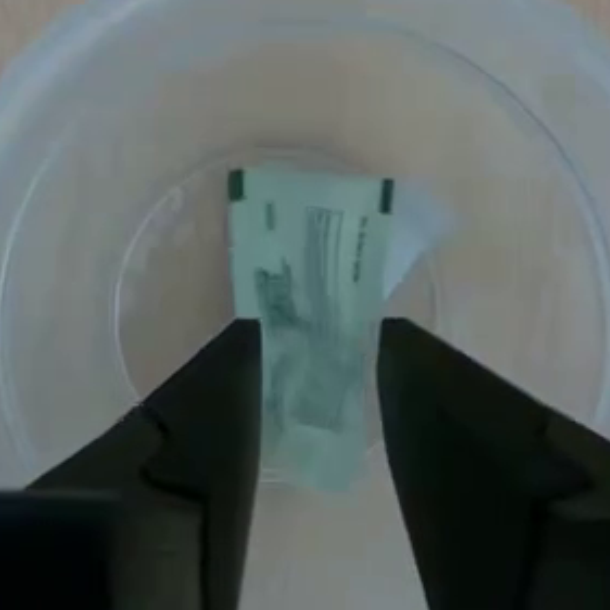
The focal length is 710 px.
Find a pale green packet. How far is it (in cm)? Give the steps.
Position in the image: (307, 218)
Edge pixels: (287, 477), (312, 175)
Size in pixels = √((312 − 287)² + (477 − 175)²) = 303 px
Physical size ≈ 5.8 cm
Depth = focal length × physical size ÷ size in pixels = 710 × 5.8 ÷ 303 = 13.6 cm
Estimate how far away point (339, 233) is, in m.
0.131
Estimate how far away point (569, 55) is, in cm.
9.9
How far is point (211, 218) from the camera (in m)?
0.140
